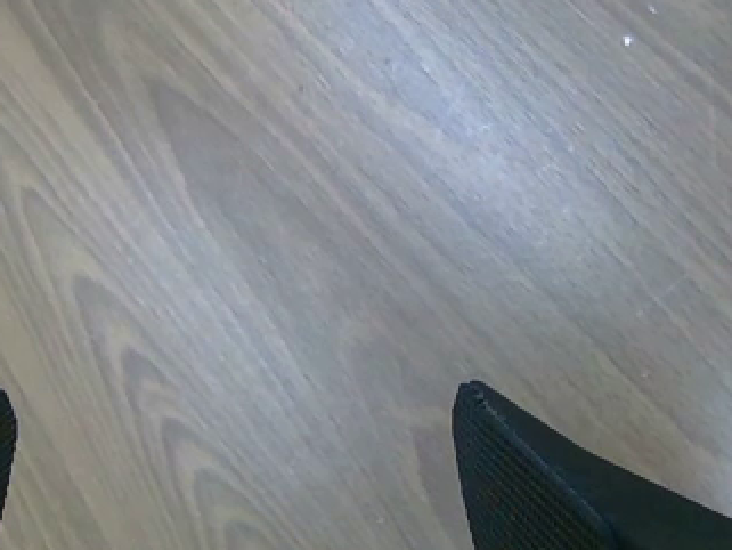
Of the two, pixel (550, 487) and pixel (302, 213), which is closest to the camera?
Pixel (550, 487).
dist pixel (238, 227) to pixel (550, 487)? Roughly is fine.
9 inches.
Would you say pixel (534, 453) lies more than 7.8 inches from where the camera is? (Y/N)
N.
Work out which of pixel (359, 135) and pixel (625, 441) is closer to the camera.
Pixel (625, 441).
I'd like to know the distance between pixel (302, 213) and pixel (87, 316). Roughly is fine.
4 inches.
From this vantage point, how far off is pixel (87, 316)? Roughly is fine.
13 inches.
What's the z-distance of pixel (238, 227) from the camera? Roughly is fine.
12 inches.
